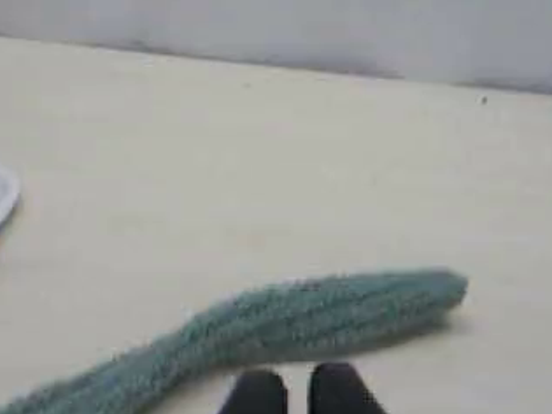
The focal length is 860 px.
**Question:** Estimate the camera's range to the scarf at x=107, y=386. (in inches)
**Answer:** Approximately 14.2 inches.

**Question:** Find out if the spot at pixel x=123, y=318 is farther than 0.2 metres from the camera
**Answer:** Yes.

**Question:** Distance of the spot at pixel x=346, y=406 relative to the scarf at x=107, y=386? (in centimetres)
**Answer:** Approximately 27.7 centimetres.

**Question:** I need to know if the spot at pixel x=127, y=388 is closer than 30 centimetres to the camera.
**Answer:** No.

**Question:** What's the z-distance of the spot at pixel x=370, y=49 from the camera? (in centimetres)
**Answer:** Approximately 69.9 centimetres.

